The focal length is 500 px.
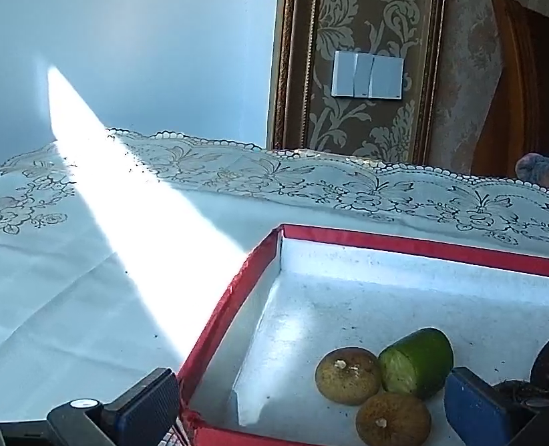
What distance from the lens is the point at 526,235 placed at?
452mm

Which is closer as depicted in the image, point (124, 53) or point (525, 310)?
point (525, 310)

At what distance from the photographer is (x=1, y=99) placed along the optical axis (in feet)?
2.379

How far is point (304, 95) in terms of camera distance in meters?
0.897

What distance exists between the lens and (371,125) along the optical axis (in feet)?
3.285

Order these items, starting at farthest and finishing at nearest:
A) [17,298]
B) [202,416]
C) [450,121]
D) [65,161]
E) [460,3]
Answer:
[450,121], [460,3], [65,161], [17,298], [202,416]

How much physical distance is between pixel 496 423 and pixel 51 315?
0.827ft

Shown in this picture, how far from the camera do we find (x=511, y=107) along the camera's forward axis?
3.713 feet

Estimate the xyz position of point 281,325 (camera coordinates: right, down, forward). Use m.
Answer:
(0.004, 0.059, 0.284)

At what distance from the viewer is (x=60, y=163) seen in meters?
0.562

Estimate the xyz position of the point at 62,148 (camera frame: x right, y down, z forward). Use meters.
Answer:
(-0.292, -0.105, 0.640)

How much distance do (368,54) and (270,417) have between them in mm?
853

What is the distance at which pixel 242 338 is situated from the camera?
257 millimetres

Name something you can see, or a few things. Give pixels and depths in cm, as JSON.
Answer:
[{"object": "cut cucumber", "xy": [415, 362], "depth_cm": 21.2}]

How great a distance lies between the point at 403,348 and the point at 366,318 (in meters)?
0.076

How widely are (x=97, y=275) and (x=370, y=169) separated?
0.387 m

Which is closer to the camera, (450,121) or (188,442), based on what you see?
(188,442)

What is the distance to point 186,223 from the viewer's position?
418mm
